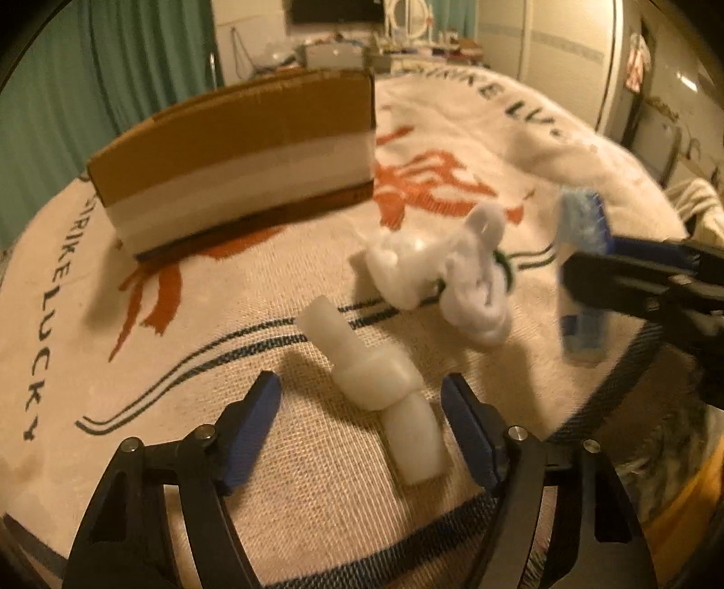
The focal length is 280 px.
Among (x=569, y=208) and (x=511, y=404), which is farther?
(x=511, y=404)

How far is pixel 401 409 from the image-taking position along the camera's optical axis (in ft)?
0.35

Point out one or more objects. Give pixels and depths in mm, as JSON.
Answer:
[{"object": "white knotted sock roll", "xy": [381, 384], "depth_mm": 105}, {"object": "white fluffy plush", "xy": [452, 276], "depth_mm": 115}]

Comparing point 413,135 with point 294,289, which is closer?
point 294,289

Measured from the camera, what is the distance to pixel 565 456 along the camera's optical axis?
5.9 centimetres

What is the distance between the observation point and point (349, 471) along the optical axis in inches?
3.86

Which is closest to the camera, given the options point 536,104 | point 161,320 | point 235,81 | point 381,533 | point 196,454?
point 196,454

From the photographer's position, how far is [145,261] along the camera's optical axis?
0.572 feet

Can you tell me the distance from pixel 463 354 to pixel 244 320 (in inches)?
4.54

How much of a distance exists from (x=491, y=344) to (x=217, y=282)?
0.16m

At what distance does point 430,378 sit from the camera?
12.8 cm

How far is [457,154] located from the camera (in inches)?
10.79

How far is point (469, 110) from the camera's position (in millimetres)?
309

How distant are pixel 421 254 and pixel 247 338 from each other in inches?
3.72

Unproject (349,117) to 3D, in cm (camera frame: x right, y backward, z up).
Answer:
(-0.6, -15.9, 12.7)

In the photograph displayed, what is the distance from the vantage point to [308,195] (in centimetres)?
19.0

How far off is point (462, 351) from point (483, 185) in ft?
0.64

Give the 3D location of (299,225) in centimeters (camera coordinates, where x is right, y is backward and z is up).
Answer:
(-4.1, -18.5, 5.5)
